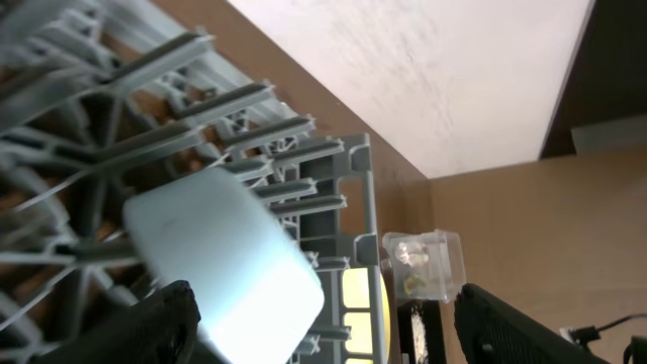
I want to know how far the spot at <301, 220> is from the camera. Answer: 357 mm
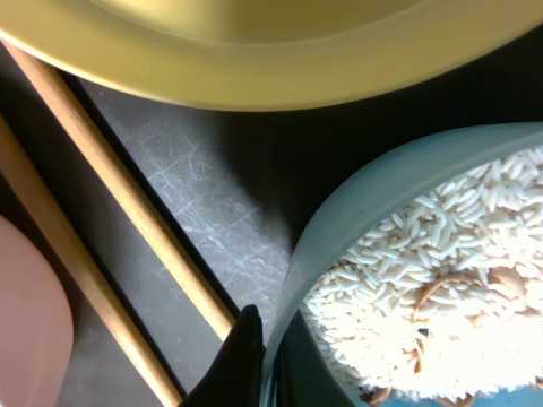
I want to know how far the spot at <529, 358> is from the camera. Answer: 120 mm
